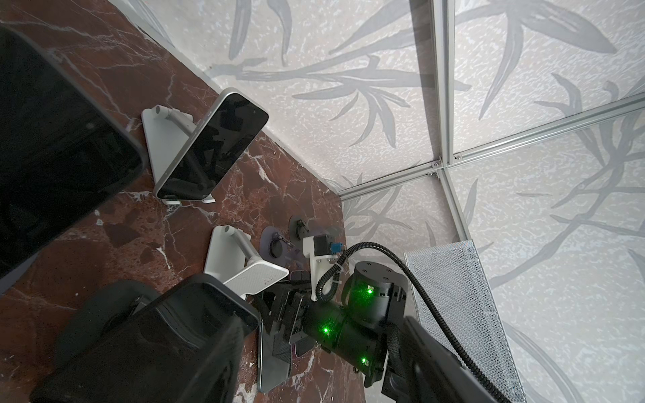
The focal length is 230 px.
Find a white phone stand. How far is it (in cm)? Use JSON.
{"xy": [252, 279], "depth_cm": 28.8}
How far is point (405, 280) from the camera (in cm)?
28.5
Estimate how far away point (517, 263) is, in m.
0.617
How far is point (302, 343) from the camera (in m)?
0.443
